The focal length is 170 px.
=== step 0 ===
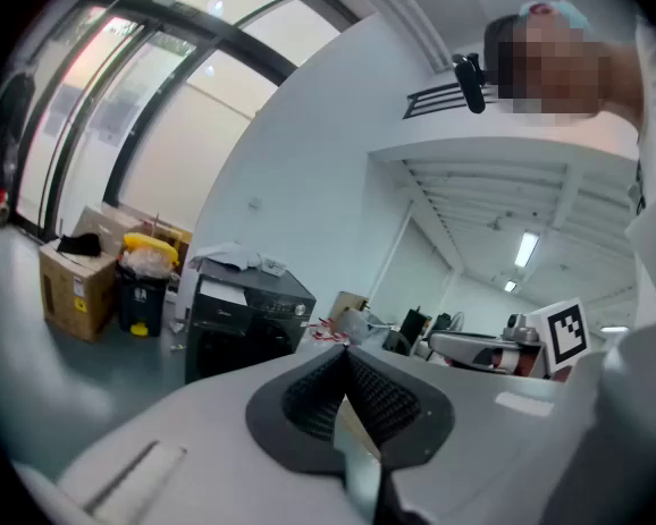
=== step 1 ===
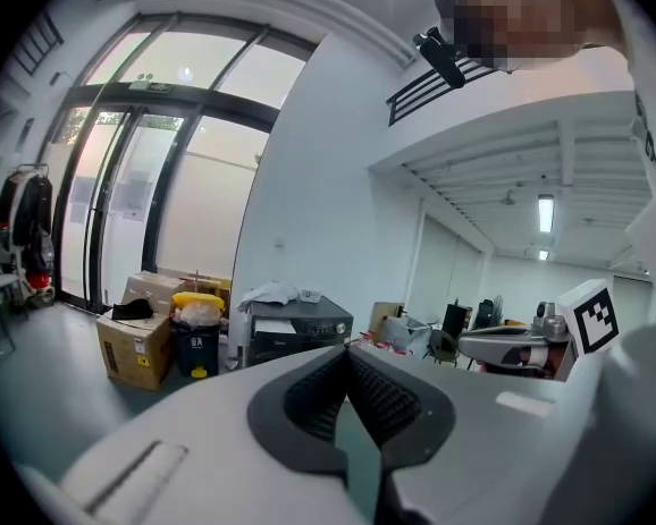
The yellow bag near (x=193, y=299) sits 1.08 metres from the camera.
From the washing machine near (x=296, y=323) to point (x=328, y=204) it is 1.30 metres.
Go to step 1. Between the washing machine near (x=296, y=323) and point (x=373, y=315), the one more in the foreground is the washing machine near (x=296, y=323).
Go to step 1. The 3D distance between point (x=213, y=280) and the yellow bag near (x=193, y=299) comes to 0.63 metres.
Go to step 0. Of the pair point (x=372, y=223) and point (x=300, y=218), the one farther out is point (x=372, y=223).
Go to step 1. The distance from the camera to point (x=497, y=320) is 1.62 metres.
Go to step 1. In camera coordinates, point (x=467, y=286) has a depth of 3.63 metres.
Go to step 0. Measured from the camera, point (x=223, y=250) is 0.80 metres away.
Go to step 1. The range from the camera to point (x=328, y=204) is 1.75 metres.
